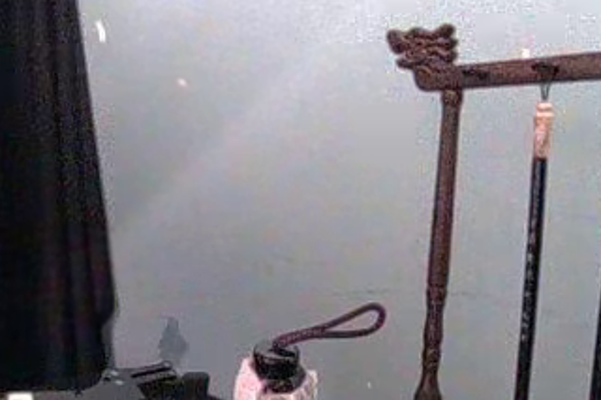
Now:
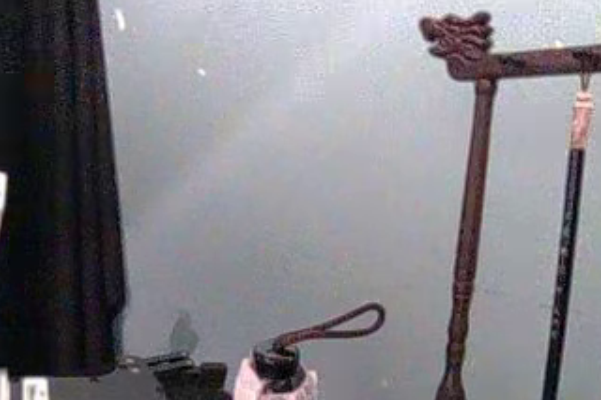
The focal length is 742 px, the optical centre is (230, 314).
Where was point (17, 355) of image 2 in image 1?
[7, 368]
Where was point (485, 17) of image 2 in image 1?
[449, 30]
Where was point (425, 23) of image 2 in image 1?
[391, 36]
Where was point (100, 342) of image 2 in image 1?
[90, 351]
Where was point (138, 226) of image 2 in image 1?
[122, 235]
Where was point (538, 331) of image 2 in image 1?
[508, 335]
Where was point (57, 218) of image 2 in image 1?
[42, 229]
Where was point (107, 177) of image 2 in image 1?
[92, 187]
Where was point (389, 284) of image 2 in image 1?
[369, 289]
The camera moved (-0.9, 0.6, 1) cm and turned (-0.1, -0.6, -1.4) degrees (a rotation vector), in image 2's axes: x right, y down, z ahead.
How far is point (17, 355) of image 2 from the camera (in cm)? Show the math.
In image 1: (7, 368)
Lens distortion: small
With the camera's turn undone = (7, 368) rotated by (0.1, 0.6, 1.4) degrees = (14, 361)
Shift in y = 361 - 355 = 6 px, too small to triangulate
Depth by eye ~ 106.0 cm
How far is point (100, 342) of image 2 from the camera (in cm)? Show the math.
In image 1: (90, 351)
Lens distortion: small
With the camera's turn undone = (90, 351) rotated by (0.1, 0.6, 1.4) degrees = (97, 346)
Shift in y = 346 - 342 = 4 px, too small to triangulate
Depth by eye ~ 107.3 cm
